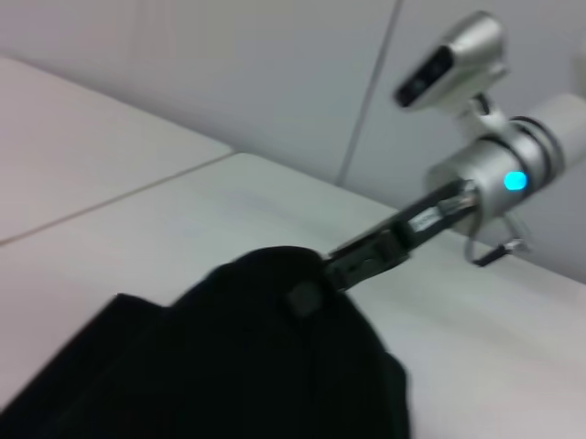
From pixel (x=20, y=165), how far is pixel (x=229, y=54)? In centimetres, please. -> 38.5cm
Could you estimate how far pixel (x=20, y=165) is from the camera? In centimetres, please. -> 57.6cm
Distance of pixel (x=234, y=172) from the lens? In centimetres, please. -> 76.4cm
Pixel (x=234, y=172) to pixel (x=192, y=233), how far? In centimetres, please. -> 21.7cm
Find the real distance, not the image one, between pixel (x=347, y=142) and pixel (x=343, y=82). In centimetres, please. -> 8.6cm
